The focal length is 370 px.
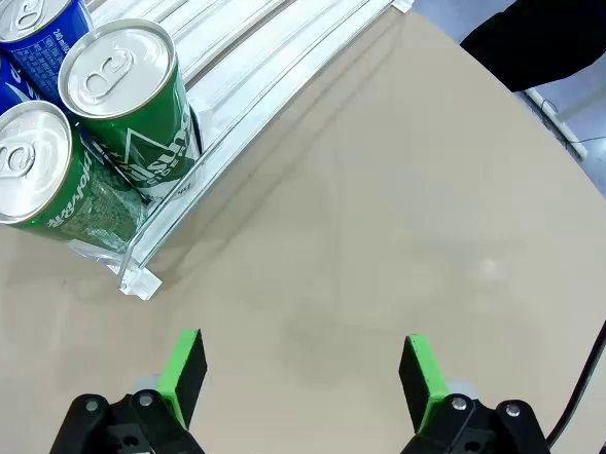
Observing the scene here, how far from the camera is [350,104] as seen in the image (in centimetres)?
29.7

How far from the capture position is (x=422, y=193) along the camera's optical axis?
0.962ft

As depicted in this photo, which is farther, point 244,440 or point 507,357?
point 507,357

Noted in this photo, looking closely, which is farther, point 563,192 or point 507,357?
point 563,192

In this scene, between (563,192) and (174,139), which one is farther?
(563,192)

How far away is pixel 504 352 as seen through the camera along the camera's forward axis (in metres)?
0.282

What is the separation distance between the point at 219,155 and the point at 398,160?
5.62 inches

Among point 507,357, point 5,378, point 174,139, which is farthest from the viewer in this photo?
point 507,357

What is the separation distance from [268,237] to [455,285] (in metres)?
0.156

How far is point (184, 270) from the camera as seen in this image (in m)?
0.253

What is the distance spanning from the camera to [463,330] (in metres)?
0.279

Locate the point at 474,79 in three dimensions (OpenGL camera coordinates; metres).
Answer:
(0.174, 0.151, -0.328)

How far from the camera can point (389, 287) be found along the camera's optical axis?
27.5 centimetres

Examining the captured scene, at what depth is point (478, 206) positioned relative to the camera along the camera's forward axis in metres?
0.301

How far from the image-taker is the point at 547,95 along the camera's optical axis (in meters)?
1.531

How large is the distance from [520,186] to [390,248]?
0.156 meters

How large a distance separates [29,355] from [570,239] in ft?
1.673

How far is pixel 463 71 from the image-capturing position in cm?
32.7

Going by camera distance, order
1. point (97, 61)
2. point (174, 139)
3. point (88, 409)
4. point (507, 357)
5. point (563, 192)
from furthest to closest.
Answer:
1. point (563, 192)
2. point (507, 357)
3. point (174, 139)
4. point (97, 61)
5. point (88, 409)

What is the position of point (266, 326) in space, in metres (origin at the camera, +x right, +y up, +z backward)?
(-0.025, -0.070, -0.256)

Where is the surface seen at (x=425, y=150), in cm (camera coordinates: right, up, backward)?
(10.5, 6.6, -30.1)

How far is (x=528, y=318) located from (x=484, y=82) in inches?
9.32

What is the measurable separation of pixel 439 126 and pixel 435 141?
0.054ft
